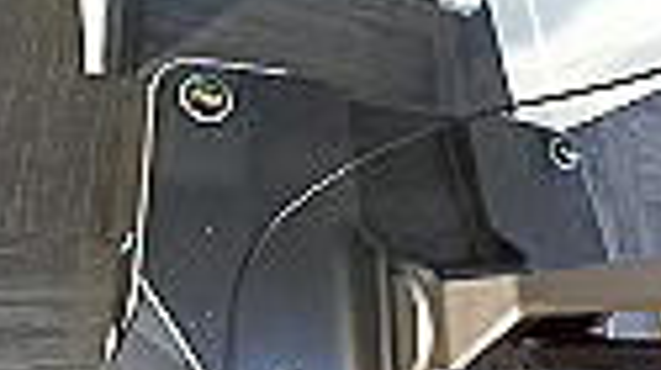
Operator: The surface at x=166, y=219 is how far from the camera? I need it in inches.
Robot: 17.6 inches.
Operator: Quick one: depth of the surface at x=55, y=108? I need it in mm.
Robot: 716 millimetres.
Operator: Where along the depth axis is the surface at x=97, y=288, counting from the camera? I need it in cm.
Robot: 67.7 centimetres.
